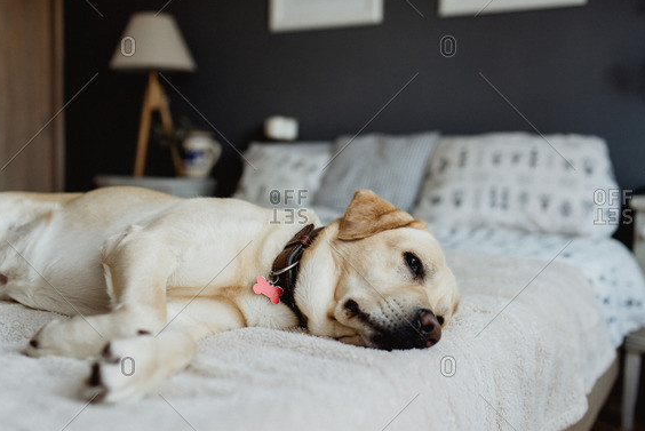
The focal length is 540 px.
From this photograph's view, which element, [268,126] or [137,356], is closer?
[137,356]

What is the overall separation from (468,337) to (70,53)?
4.93 metres

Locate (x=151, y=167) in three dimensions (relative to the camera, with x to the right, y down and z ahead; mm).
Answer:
(-1492, -419, 4668)

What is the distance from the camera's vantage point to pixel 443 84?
3.45 meters

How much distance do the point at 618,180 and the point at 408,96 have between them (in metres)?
1.32

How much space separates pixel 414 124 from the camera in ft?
11.6

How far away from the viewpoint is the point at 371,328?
3.81ft

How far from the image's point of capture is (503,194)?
8.46 feet

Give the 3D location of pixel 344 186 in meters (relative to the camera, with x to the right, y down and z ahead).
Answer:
(0.12, -0.15, 2.94)

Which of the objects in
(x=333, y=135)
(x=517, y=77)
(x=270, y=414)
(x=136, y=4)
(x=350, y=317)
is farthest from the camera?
(x=136, y=4)

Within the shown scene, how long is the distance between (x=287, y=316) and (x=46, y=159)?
12.7ft

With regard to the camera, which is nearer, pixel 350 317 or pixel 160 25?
pixel 350 317

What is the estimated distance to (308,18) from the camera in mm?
3864

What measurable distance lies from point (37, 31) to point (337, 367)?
14.5 feet

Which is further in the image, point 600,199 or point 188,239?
point 600,199

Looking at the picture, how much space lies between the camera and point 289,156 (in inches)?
130

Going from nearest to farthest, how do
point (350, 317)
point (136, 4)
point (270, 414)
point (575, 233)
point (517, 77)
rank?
point (270, 414) < point (350, 317) < point (575, 233) < point (517, 77) < point (136, 4)

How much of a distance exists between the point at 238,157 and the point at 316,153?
112 centimetres

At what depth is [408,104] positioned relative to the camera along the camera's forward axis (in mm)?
3554

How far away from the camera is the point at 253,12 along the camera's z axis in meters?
4.12

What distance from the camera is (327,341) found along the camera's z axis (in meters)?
1.08

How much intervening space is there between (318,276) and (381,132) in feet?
8.26

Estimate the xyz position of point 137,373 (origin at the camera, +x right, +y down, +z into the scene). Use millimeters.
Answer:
(-262, 224, 755)
